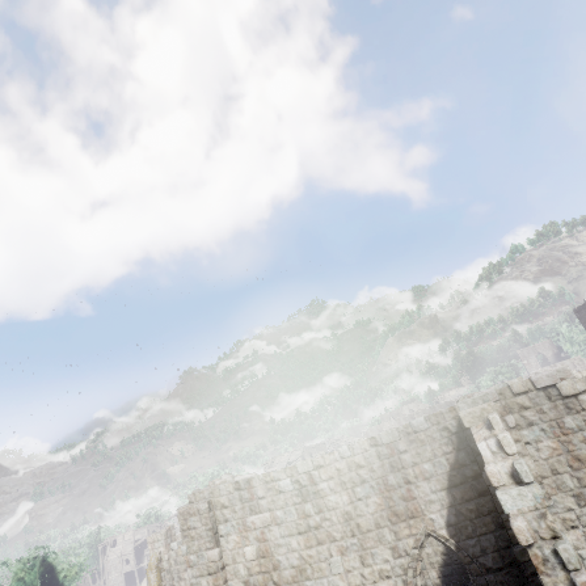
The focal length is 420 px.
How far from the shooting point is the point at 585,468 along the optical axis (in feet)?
38.0

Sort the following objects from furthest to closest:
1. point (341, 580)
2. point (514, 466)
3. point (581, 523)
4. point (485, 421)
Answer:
1. point (341, 580)
2. point (581, 523)
3. point (485, 421)
4. point (514, 466)

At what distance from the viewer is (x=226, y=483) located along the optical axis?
15.1 metres

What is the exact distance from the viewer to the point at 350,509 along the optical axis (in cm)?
1327

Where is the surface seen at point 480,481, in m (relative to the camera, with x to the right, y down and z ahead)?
(5.11, 5.28, 12.28)

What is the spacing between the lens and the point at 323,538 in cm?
1331

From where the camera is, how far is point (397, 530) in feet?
41.7

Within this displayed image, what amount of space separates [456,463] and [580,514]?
289 centimetres

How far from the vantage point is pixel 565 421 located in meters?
12.0

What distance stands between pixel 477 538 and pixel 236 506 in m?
7.38

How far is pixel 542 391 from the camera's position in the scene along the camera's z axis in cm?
1238

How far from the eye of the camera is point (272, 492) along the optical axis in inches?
559

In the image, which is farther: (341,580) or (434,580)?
(434,580)

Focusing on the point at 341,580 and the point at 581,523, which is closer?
the point at 581,523

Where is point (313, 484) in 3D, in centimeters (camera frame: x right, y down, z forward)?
(58, 625, 1383)

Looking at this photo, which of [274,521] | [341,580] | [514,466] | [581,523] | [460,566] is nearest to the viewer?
[514,466]

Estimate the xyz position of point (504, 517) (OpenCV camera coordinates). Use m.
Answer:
(5.42, 5.90, 11.64)

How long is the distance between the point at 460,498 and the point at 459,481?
440 mm

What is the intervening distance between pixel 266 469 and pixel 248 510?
65.3m

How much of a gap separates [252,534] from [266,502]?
1.11 metres

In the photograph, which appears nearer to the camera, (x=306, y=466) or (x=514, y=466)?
(x=514, y=466)

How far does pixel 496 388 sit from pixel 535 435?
1585 mm

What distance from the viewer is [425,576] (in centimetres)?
2013
